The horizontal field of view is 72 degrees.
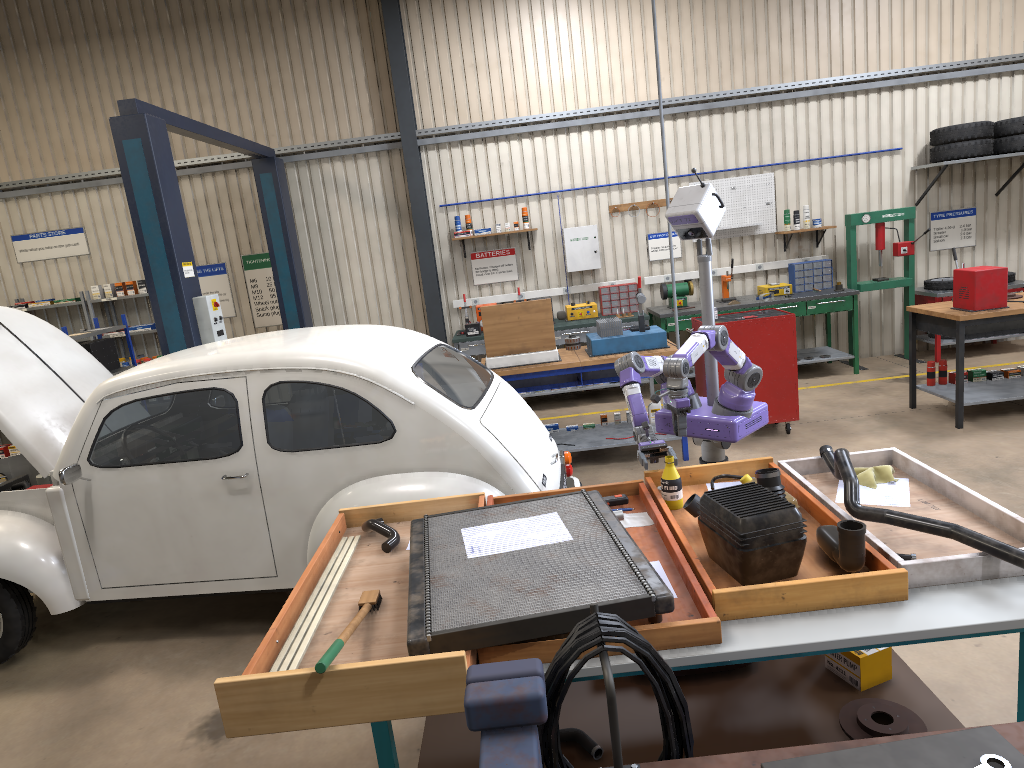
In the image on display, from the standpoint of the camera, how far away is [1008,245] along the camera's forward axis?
7.653 m

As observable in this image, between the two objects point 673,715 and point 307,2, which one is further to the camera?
point 307,2

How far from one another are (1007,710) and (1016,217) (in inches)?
274.16

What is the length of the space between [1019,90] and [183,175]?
28.717 feet

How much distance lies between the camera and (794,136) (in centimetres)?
740.8

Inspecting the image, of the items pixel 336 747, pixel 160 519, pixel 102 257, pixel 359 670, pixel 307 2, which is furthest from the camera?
pixel 102 257

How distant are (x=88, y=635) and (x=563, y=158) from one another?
5.922 meters

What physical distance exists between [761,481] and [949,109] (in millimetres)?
7273

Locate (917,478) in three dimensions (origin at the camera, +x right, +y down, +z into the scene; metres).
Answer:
(1.355, 0.316, 2.355)

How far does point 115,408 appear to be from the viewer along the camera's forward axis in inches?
131.26

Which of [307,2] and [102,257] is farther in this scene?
[102,257]

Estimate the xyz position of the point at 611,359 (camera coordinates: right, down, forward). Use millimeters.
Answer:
(724, -178, 5133)

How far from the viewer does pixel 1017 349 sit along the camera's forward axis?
292.37 inches

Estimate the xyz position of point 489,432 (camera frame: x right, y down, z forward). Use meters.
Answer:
(-0.103, 0.222, 3.222)

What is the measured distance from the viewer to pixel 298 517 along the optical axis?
330.6cm

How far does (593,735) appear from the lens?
2173 millimetres

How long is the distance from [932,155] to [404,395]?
667.9 centimetres

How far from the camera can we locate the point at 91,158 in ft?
24.310

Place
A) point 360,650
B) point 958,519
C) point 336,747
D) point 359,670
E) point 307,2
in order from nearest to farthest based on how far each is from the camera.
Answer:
point 359,670 < point 360,650 < point 958,519 < point 336,747 < point 307,2

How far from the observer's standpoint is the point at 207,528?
3365 millimetres

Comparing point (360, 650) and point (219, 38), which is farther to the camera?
point (219, 38)

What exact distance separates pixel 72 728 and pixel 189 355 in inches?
66.54

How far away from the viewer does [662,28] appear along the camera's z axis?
7169 mm
